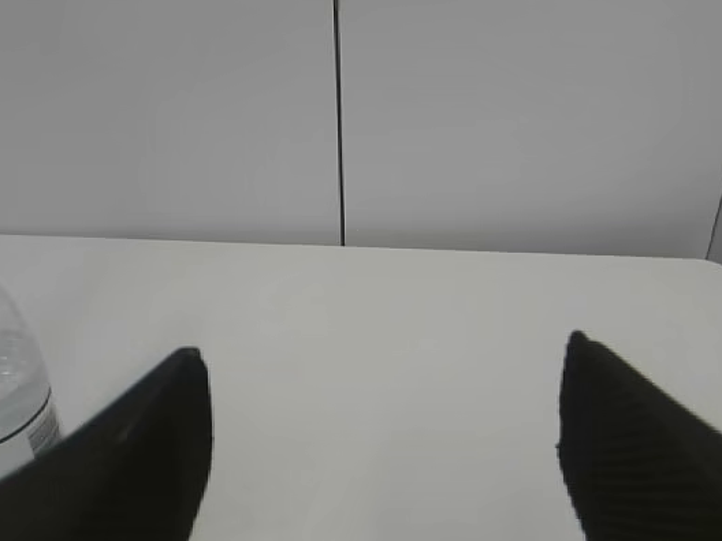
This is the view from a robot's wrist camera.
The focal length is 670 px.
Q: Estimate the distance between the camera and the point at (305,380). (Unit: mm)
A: Roughly 512 millimeters
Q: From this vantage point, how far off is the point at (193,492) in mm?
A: Roughly 112 millimeters
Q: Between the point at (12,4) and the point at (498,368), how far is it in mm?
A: Roughly 528 millimeters
